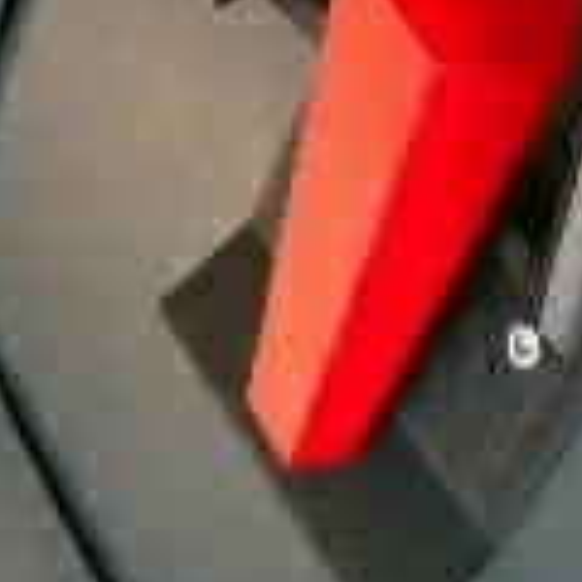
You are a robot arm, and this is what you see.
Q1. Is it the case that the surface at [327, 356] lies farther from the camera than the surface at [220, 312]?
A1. no

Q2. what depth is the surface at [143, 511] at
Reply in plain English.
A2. The depth is 13.1 in.

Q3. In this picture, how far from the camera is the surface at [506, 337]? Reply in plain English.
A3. I'd estimate 8.7 in.

